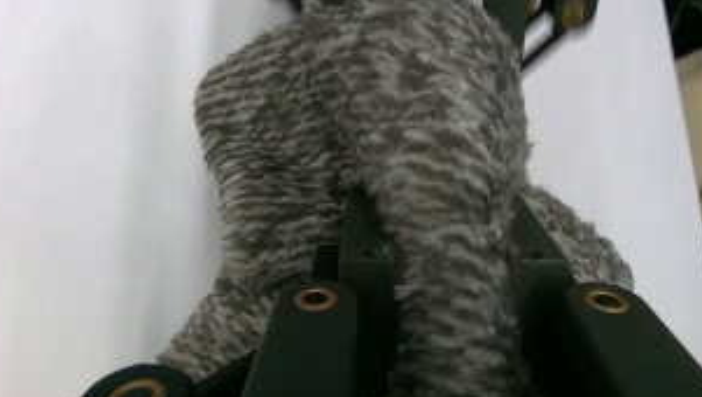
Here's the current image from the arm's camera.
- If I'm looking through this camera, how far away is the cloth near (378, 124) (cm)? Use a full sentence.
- The cloth near (378, 124) sits 7.9 cm from the camera.
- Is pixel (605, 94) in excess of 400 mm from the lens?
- Nope
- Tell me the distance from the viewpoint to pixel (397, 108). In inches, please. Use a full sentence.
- From where the picture was taken, pixel (397, 108) is about 3.1 in away.
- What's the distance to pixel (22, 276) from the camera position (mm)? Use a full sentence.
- From the lens, pixel (22, 276) is about 189 mm away.
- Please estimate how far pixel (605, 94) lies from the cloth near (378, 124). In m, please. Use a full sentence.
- A string stretched from pixel (605, 94) to the cloth near (378, 124) would measure 0.149 m.
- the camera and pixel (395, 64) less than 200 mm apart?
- Yep
